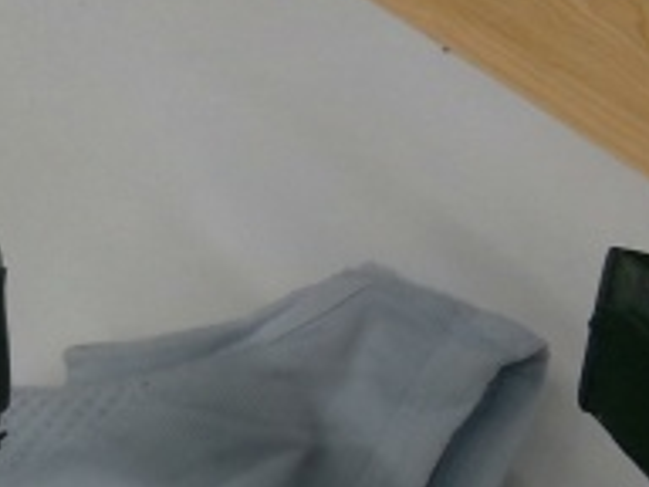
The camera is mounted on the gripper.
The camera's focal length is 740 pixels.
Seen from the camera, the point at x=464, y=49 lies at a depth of 31.4cm.
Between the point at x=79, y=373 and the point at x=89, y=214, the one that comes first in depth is the point at x=79, y=373.
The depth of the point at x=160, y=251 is 23.9cm.
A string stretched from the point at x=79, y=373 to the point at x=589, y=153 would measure 18.0cm.
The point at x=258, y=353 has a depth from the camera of 20.2cm.
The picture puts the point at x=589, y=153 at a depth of 26.0cm.
